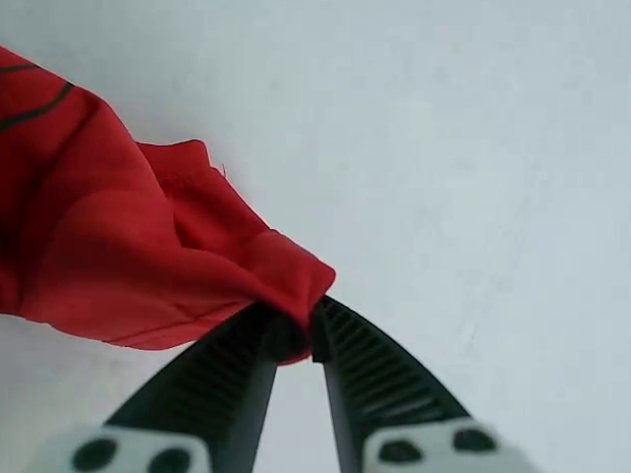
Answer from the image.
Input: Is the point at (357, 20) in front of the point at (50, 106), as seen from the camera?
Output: No
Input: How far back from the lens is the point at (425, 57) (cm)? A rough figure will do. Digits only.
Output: 23
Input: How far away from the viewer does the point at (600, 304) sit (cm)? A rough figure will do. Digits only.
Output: 25
